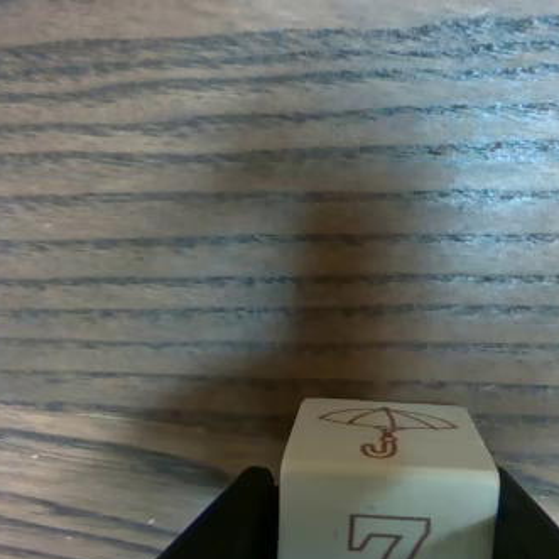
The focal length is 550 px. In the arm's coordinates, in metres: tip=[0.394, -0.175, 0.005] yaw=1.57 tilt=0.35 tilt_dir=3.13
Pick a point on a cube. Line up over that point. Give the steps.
Cube: at (387, 466)
Spot straight below the gripper: (355, 499)
Error right in the picture ≈ 0.004 m
Error up in the picture ≈ 0.013 m
Picture right, in the arm's axes = (cos(yaw), sin(yaw)) = (cos(1.57), sin(1.57)) = (0.001, 1.000)
Picture up, in the arm's axes = (-sin(yaw), cos(yaw)) = (-1.000, 0.001)
Move = error right × picture right + error up × picture up = 0.004 × (0.001, 1.000) + 0.013 × (-1.000, 0.001) = (-0.013, 0.004) m
Goal = tip + move = (0.394, -0.175) + (-0.013, 0.004) = (0.381, -0.171) m
Distance to move = √((-0.013)² + 0.004²) = 0.014 m
Already lined up (within 0.02 m)? 0.014 < 0.02, so yes
